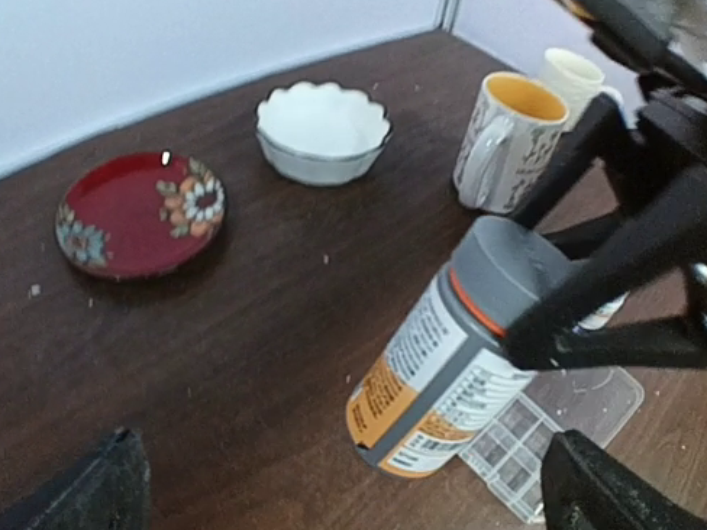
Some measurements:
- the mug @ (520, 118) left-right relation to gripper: right
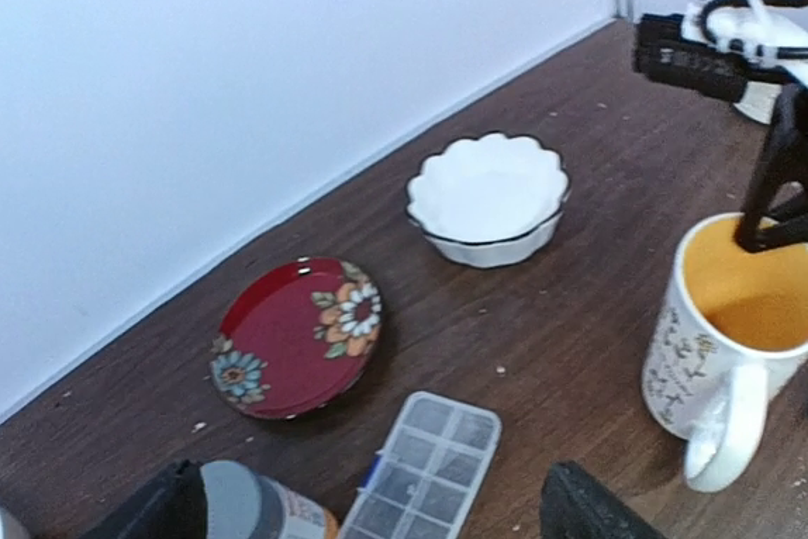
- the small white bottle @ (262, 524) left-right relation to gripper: left
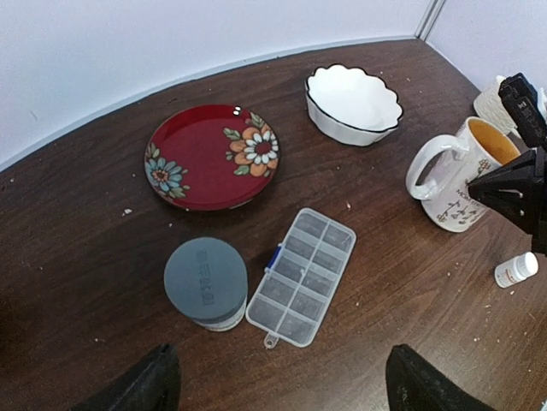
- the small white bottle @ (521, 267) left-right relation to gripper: right
